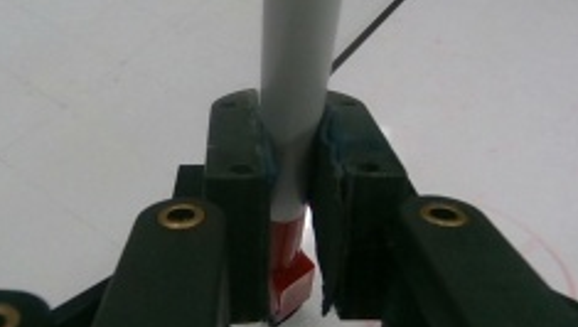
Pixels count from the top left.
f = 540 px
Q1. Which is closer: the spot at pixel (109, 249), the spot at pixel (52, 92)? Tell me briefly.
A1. Should be the spot at pixel (109, 249).

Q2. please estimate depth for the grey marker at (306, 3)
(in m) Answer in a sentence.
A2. The depth is 0.082 meters.

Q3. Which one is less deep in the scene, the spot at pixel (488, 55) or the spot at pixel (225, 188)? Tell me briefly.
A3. Closer: the spot at pixel (225, 188)

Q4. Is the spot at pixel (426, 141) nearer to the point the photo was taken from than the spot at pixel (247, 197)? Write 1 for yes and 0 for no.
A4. 0

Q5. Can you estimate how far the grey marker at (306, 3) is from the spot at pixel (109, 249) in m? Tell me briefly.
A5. Somewhere around 0.104 meters.

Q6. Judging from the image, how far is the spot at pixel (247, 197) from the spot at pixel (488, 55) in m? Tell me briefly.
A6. approx 0.154 meters

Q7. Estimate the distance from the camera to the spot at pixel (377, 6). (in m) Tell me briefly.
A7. About 0.231 meters from the camera.

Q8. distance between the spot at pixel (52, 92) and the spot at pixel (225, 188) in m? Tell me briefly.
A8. About 0.145 meters apart.

